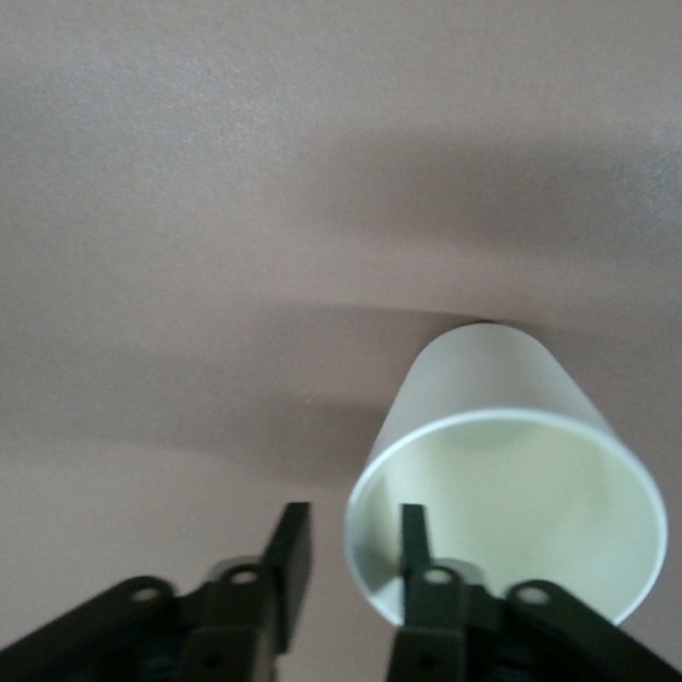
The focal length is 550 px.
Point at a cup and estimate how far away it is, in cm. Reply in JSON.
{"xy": [532, 490], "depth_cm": 18.0}
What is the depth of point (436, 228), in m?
0.191
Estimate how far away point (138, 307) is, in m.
0.201
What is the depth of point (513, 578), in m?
0.154
